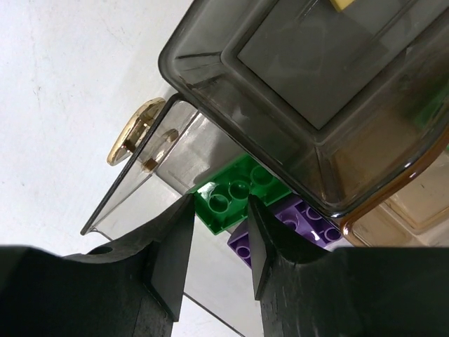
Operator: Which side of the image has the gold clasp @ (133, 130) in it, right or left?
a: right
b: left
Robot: b
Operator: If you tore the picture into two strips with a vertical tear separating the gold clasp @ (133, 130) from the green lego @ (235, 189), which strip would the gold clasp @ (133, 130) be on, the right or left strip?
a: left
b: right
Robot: a
